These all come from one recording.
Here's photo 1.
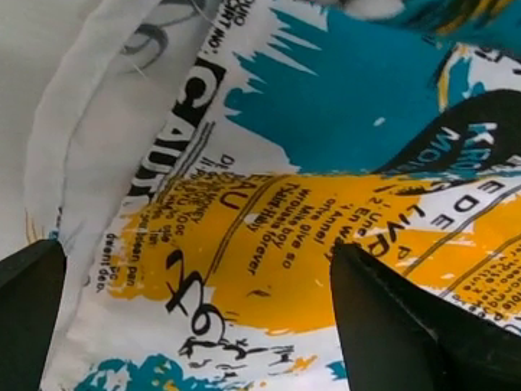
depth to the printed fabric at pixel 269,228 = 174 mm
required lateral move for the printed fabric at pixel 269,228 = right
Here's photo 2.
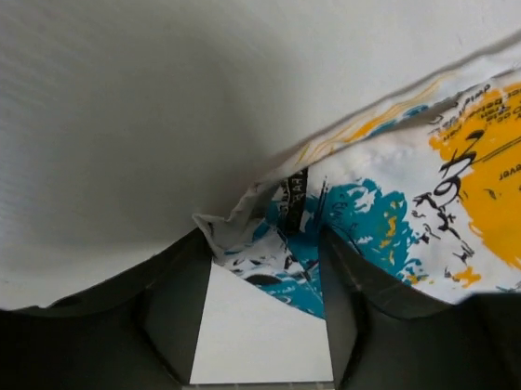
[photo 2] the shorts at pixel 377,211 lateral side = right
